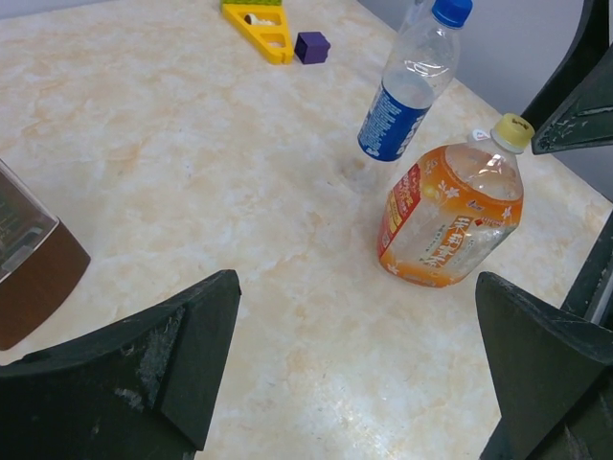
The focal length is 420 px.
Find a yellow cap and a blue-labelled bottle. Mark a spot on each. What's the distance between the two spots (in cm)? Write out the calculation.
Yellow cap: at (512, 128), depth ≈ 33.0 cm
Blue-labelled bottle: at (424, 55), depth ≈ 36.3 cm
Gap in the image plane ≈ 9.8 cm
Depth gap = 36.3 - 33.0 = 3.3 cm
Total distance = √(gap in the image plane² + depth gap²) = √(9.8² + 3.3²) = 10.3 cm
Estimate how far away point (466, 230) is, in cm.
37.7
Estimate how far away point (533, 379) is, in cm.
10.1
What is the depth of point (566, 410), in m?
0.09
